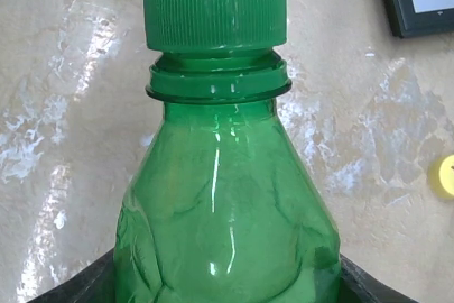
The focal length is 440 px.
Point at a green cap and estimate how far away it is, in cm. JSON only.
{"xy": [213, 15], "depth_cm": 8.2}
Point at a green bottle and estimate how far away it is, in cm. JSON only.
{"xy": [228, 245], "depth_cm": 9.4}
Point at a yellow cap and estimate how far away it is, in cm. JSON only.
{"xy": [452, 174], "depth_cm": 29.2}
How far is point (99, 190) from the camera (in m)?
0.263
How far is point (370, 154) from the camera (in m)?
0.295
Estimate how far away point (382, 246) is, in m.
0.291
